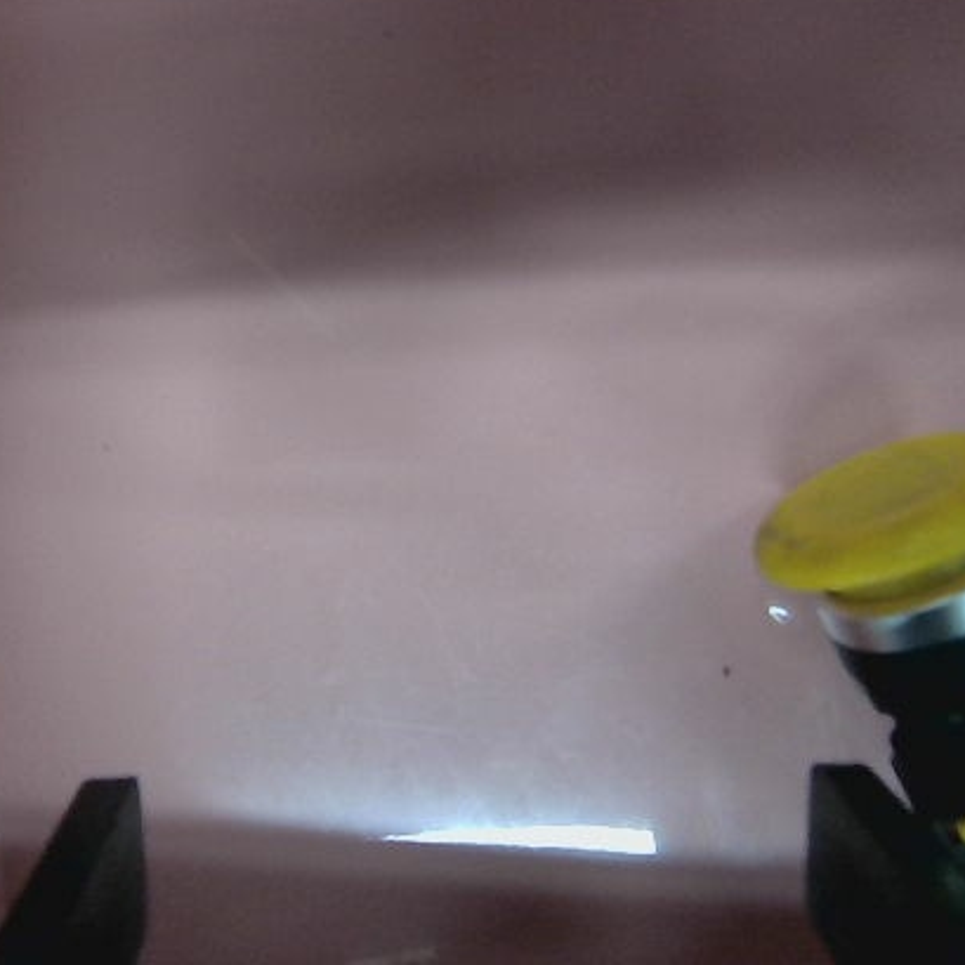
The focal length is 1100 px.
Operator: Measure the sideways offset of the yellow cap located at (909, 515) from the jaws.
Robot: Close to 6 centimetres to the right.
